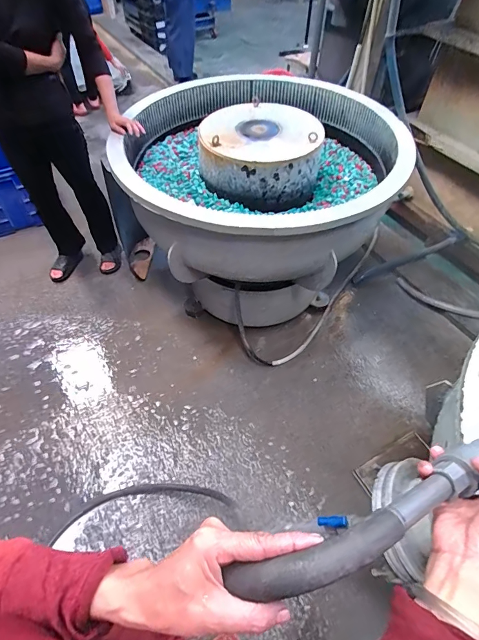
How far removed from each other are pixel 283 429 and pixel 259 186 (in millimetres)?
919

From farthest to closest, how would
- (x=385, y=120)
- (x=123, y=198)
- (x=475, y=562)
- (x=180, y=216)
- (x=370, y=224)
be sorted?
(x=123, y=198)
(x=385, y=120)
(x=370, y=224)
(x=180, y=216)
(x=475, y=562)

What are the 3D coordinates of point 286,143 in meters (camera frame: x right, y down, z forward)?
(0.168, -0.627, 1.320)

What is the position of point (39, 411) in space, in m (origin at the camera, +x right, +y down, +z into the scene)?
(-0.808, 0.369, 1.504)

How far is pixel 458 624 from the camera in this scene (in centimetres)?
27.1

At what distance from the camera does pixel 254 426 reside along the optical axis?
147.1 centimetres

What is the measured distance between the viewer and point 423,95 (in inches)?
85.26

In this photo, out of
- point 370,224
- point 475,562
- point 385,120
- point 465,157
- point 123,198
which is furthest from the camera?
point 465,157

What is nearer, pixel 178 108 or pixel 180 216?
pixel 180 216

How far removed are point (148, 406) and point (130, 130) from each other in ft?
3.42

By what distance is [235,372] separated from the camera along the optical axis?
5.236ft

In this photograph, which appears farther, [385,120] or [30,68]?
[385,120]

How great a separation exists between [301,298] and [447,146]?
1.24m

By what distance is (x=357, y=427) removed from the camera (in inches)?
57.85

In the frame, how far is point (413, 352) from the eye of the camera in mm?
1660

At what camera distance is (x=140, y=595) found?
10.82 inches

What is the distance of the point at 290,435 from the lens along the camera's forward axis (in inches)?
57.41

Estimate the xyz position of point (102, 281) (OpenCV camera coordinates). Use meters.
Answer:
(-0.713, -0.200, 1.941)

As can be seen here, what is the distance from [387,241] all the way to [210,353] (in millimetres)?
1210

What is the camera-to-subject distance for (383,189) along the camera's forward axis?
1.13m

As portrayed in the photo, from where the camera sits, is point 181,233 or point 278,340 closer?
point 181,233

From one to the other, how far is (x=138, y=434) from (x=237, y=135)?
1173mm

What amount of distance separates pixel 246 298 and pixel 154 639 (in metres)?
1.26
